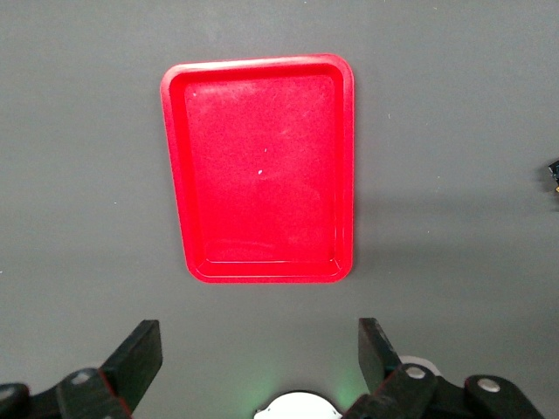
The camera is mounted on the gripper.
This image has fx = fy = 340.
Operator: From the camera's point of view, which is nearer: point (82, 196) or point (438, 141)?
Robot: point (438, 141)
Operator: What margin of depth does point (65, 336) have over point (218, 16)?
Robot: 19.4 centimetres
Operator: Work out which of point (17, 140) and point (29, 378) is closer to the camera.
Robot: point (17, 140)
